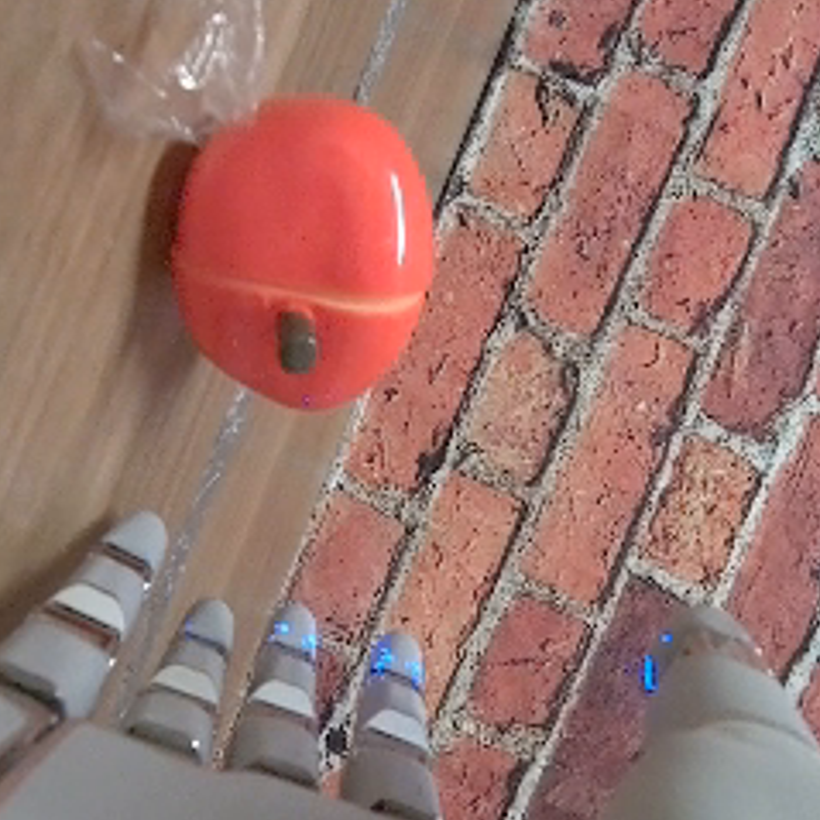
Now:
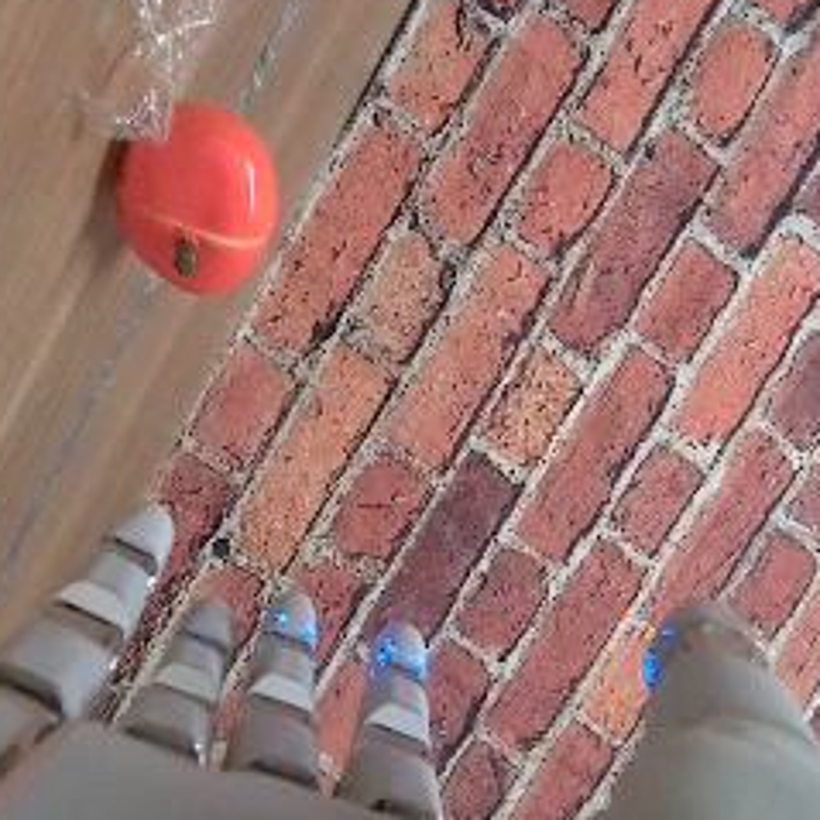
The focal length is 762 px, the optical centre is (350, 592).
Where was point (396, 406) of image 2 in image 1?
[530, 537]
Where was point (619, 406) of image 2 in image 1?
[813, 491]
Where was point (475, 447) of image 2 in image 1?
[636, 571]
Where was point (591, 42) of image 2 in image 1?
[699, 88]
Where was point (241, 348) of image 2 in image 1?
[334, 499]
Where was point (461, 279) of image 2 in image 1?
[587, 376]
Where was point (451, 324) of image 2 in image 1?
[582, 429]
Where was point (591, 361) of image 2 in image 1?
[767, 443]
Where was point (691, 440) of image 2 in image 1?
out of view
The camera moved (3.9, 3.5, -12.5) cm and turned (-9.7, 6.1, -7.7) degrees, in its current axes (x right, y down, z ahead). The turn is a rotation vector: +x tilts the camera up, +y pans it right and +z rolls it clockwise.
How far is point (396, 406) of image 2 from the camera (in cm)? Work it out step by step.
Same point in image 1: (530, 537)
Lens distortion: small, but non-square pixels can throw off triangulation
Depth by eye ≈ 64.4 cm
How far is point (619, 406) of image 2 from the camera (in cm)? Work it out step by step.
Same point in image 1: (813, 491)
Lens distortion: small, but non-square pixels can throw off triangulation
Depth by eye ≈ 66.1 cm
